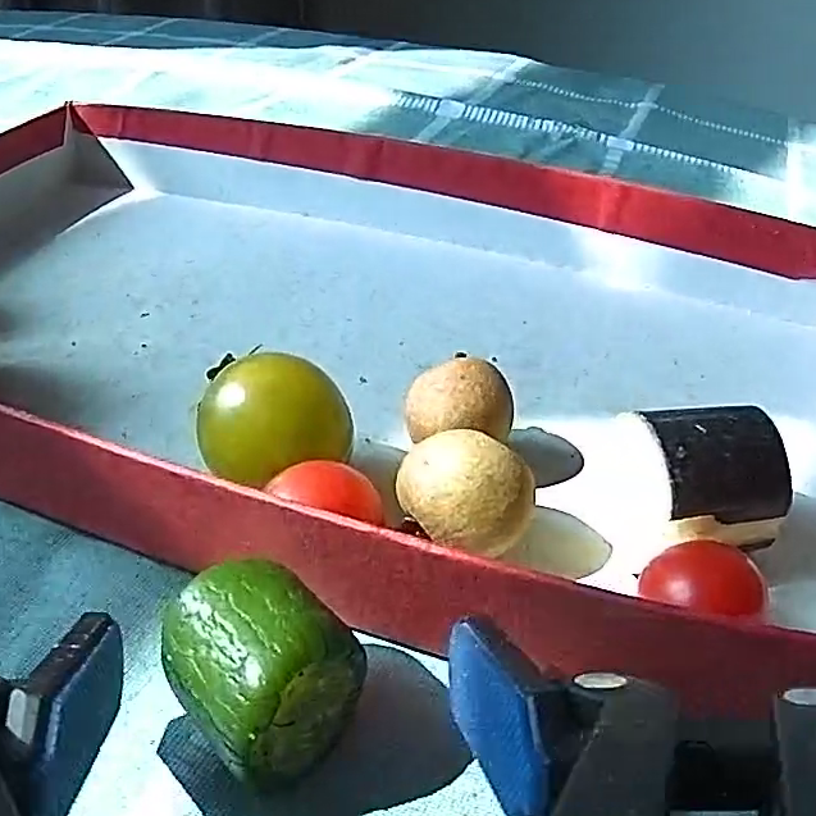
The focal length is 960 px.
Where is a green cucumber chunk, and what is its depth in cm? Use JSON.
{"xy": [264, 664], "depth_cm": 14.9}
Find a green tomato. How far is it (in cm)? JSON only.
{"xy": [274, 416], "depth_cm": 20.8}
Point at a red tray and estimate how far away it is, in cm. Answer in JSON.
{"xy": [91, 455], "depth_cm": 19.0}
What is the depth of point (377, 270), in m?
0.32
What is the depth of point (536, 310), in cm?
29.9
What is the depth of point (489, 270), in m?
0.32
